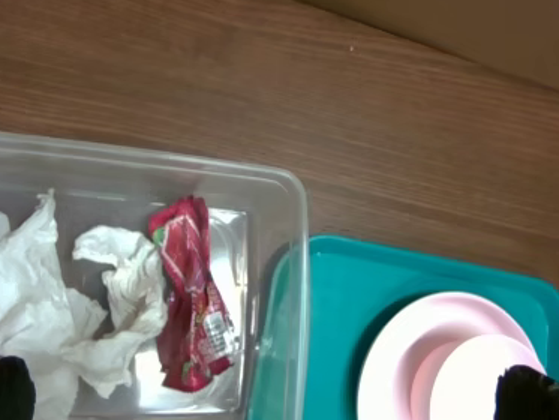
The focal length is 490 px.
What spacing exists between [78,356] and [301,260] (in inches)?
6.34

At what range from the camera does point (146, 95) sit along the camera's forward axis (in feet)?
1.32

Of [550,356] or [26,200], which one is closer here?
[26,200]

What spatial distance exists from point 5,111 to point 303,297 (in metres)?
0.27

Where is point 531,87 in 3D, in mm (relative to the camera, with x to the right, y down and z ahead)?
(268, -130, 524)

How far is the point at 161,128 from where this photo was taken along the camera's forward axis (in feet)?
1.32

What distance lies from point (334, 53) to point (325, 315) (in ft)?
0.79

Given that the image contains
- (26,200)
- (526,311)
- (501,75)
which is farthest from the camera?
(501,75)

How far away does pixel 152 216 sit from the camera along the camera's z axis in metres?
0.36

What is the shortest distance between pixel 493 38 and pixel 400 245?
209 mm

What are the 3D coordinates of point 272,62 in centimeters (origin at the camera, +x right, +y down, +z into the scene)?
(-0.7, -13.3, 44.0)

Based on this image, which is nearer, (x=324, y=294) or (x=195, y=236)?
(x=195, y=236)

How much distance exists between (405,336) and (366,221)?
0.345 feet

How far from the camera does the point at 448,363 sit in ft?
1.26

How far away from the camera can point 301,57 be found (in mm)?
450

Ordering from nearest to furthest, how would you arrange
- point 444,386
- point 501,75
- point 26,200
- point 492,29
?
point 26,200, point 444,386, point 492,29, point 501,75

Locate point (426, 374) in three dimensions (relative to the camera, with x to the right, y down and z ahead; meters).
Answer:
(0.118, 0.132, 0.394)

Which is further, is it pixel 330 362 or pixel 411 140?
pixel 411 140

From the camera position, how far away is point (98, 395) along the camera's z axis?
34.4 cm

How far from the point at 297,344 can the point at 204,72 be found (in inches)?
9.72

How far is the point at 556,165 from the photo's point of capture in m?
0.52

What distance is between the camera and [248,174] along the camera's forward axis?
30.7cm

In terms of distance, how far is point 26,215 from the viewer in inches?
13.90
